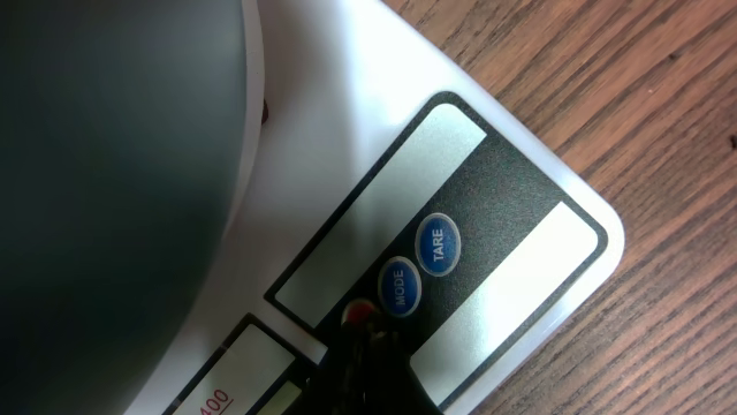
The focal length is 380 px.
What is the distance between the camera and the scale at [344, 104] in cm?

It's 8.8 cm away.

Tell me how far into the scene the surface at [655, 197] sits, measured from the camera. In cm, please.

Looks like 10.1 cm.

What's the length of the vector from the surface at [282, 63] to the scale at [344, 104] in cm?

They're about 1.7 cm apart.

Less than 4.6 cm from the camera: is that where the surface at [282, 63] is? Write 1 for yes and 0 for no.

0

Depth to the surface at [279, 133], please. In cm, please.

8.9 cm.

